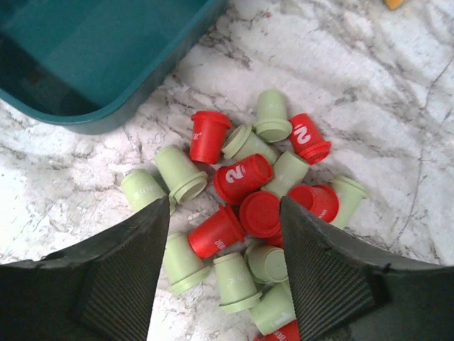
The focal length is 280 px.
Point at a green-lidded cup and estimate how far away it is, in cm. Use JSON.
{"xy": [185, 181], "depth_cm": 21.9}
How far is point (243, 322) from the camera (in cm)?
24.2
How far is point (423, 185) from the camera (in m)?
0.30
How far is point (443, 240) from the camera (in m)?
0.29
